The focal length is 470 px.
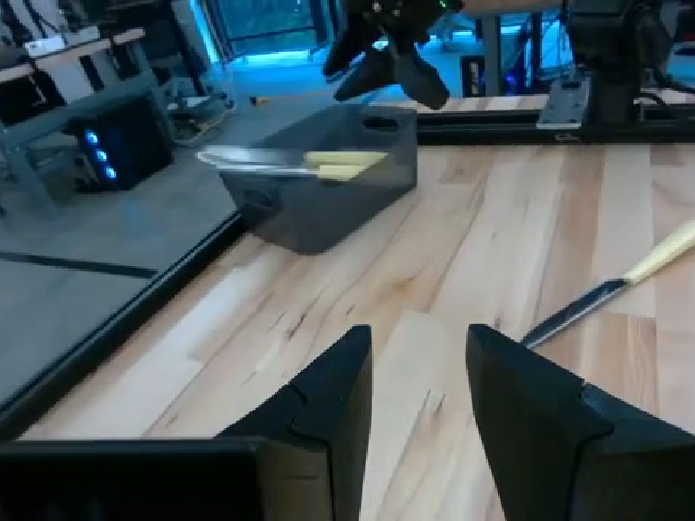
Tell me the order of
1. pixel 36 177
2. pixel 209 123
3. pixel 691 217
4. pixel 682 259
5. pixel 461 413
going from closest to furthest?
1. pixel 461 413
2. pixel 682 259
3. pixel 691 217
4. pixel 36 177
5. pixel 209 123

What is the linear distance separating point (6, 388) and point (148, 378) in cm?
183.1

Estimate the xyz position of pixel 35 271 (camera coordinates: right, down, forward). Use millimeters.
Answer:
(-1627, 58, 2537)

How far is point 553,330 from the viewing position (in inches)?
12.39

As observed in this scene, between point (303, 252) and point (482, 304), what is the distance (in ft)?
0.627

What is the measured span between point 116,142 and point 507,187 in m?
3.203

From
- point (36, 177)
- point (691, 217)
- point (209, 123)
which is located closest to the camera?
point (691, 217)

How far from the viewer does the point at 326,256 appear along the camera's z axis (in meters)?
0.458

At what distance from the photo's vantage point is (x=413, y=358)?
326mm

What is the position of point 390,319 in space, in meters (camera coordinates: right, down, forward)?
(0.034, 0.046, 0.366)

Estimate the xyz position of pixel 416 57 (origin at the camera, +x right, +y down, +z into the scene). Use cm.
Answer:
(5.9, -17.3, 39.6)

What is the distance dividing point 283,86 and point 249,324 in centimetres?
431.5

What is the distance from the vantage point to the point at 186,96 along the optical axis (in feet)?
13.739

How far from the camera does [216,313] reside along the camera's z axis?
42.3 centimetres

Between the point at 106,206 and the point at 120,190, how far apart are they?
0.702 feet

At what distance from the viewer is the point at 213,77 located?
4809 millimetres

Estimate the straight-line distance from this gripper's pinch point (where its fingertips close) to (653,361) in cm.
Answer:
24.5

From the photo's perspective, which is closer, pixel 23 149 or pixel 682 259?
pixel 682 259

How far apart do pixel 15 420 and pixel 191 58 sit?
173.40 inches

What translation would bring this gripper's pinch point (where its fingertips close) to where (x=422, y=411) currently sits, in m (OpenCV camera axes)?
(0.030, 0.074, 0.179)

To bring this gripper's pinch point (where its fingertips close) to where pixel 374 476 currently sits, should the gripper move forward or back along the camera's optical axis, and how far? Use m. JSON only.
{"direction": "forward", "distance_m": 0.152}

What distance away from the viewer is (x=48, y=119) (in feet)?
9.774

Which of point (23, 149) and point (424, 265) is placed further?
point (23, 149)

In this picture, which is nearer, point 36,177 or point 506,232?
point 506,232

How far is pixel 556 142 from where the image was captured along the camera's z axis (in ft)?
1.809

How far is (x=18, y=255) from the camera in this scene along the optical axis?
2754 mm

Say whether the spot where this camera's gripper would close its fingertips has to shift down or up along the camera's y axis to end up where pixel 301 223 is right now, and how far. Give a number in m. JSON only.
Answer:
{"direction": "up", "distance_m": 0.055}
